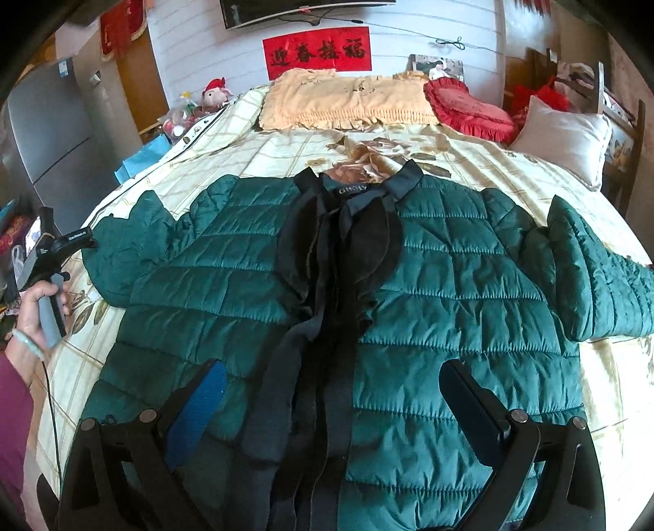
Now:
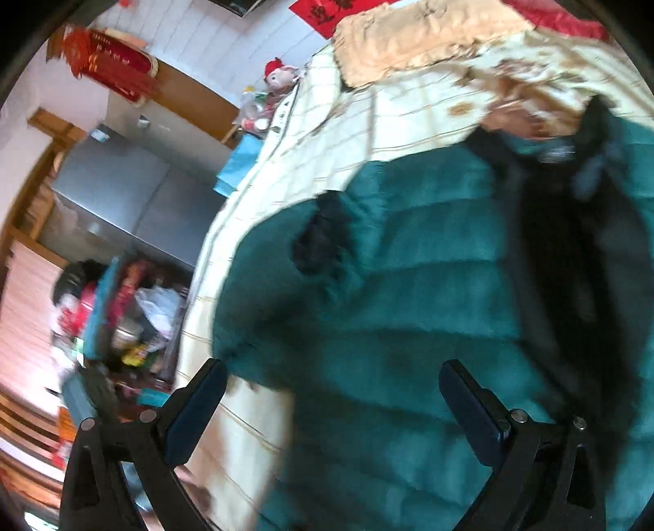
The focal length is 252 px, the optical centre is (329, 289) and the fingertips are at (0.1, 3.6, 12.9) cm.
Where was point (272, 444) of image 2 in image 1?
[99, 361]
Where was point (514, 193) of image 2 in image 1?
[302, 203]
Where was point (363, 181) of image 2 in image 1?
[220, 184]
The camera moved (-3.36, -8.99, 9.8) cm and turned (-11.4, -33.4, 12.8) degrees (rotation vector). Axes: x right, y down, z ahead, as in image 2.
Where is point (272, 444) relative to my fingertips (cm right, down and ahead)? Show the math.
Same point in image 1: (99, 361)
Lens distortion: too large to triangulate
Depth ≈ 23.3 cm
Right of the camera ≈ -6.3 cm
Down from the camera ≈ 17.0 cm
Offset = (right, down, depth) - fingertips = (-6.3, 17.0, 23.3) - (0.1, 3.6, 12.9) = (-6.4, 13.4, 10.4) cm
Between the fingers? no
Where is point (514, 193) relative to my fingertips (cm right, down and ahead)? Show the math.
Same point in image 1: (302, 203)
Lens distortion: too large to triangulate
Depth ≈ 12.3 cm
Right of the camera ≈ 12.1 cm
Down from the camera ≈ -6.3 cm
Offset = (right, down, depth) - fingertips = (12.1, -6.3, 12.3) - (0.1, 3.6, 12.9) = (12.0, -9.9, -0.6) cm
Between the fingers? no
